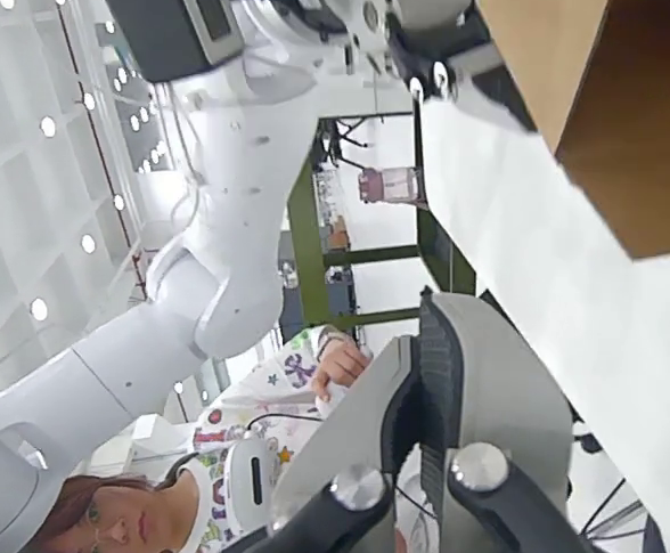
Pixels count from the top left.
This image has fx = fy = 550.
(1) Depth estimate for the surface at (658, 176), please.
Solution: 5.7 in
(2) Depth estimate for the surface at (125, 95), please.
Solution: 296.9 in
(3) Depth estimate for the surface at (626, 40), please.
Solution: 7.0 in
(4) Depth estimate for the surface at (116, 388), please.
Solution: 19.8 in
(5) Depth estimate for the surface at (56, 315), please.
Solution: 255.0 in
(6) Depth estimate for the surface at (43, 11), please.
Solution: 277.1 in
